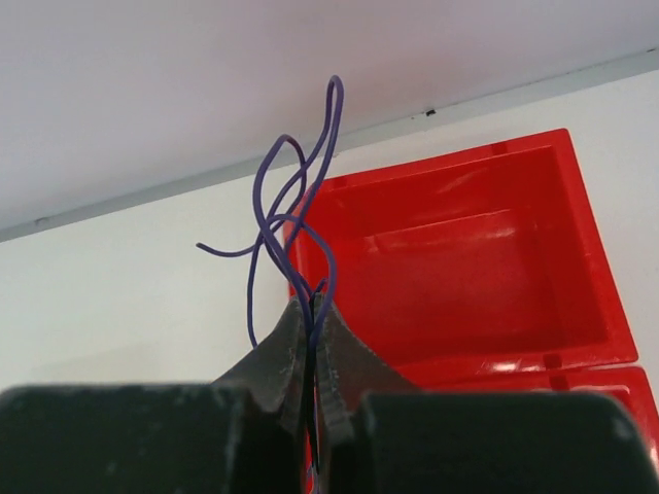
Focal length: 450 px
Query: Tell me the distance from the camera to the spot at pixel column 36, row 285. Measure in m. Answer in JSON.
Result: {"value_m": 0.416}
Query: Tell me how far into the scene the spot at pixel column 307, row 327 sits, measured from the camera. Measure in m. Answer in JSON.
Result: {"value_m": 0.111}
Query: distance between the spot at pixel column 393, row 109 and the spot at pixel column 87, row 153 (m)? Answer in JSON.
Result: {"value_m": 0.255}
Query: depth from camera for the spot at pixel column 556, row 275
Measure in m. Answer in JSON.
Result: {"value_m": 0.287}
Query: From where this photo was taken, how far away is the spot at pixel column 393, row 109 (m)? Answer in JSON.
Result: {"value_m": 0.353}
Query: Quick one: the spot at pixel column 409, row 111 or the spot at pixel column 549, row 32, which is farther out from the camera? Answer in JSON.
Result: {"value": "spot at pixel column 409, row 111"}
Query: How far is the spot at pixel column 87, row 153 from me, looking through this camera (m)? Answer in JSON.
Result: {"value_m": 0.363}
